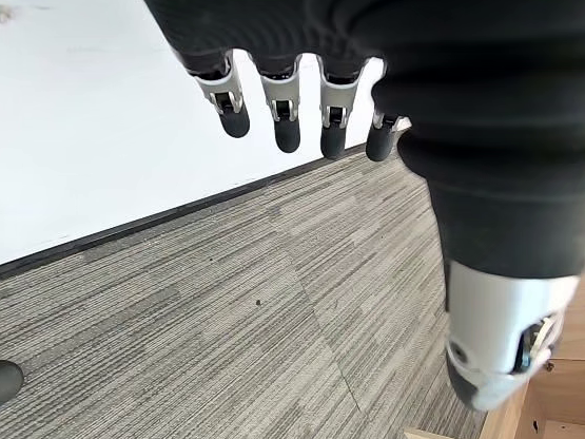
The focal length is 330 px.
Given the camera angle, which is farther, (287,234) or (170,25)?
(287,234)

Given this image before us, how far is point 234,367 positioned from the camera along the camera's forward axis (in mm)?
670

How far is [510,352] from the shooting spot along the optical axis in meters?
0.073

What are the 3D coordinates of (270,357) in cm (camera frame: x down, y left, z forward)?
(30.8, 4.9, 72.7)

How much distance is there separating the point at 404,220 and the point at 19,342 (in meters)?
1.136

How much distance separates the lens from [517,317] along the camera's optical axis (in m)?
0.069

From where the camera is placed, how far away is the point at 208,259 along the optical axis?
703mm

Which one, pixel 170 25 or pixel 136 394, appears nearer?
pixel 170 25

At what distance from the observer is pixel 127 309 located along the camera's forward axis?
585mm

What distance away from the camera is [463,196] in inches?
2.59

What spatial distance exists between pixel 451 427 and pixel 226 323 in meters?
0.959

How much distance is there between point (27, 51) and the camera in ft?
0.745

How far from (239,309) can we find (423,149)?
2.275 ft

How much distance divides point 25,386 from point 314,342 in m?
0.553

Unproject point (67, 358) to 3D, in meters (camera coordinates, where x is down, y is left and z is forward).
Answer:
(0.214, 0.344, 0.519)

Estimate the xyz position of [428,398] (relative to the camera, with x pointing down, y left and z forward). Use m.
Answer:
(0.598, -0.454, 1.057)

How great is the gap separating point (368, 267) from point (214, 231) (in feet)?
1.725

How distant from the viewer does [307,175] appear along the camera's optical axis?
0.961 meters

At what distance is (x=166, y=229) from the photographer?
0.667 metres

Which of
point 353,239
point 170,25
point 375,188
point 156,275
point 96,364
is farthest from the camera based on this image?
point 375,188

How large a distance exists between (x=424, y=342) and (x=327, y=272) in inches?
20.27

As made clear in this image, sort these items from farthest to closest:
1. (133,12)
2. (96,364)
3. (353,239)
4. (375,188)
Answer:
(375,188) → (353,239) → (96,364) → (133,12)

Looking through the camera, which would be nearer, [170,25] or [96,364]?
[170,25]
